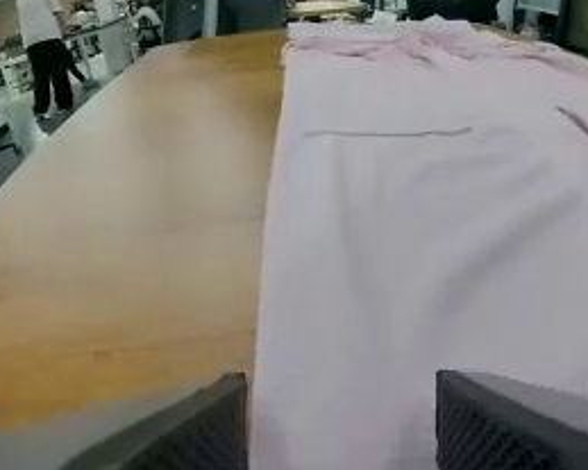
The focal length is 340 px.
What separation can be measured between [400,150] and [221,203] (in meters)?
0.132

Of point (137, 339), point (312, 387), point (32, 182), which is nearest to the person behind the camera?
point (312, 387)

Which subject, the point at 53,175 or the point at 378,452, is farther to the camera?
the point at 53,175

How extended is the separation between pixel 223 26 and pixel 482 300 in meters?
1.561

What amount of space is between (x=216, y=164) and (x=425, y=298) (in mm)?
186

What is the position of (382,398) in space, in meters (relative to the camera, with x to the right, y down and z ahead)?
(0.031, 0.061, 0.117)

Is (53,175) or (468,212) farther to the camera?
(53,175)

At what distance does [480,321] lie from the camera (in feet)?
0.437

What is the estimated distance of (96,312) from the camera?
0.160m

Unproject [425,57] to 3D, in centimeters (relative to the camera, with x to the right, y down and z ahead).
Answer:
(19.3, -26.6, 44.8)

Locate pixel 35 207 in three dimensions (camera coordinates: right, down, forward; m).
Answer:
(-0.208, -0.019, 0.245)

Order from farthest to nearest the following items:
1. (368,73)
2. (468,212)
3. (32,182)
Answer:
(368,73)
(32,182)
(468,212)

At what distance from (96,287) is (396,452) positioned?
162 mm

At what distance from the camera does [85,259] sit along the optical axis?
191 millimetres

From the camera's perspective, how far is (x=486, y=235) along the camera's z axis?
162 millimetres

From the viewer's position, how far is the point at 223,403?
0.264 ft

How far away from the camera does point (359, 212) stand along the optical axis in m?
0.187

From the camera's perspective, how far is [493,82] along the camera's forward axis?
0.354 m

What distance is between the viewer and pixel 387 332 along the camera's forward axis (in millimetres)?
135

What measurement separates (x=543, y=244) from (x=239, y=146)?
23.5cm

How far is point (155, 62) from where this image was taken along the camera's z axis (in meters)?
0.647

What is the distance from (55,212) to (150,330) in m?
0.154

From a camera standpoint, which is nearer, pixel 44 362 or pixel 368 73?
pixel 44 362
